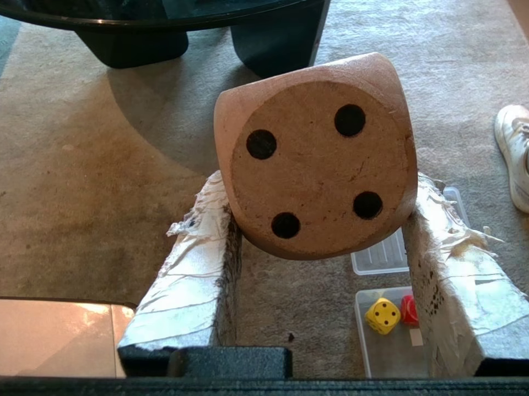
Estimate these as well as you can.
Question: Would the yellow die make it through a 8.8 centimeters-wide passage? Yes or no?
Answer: yes

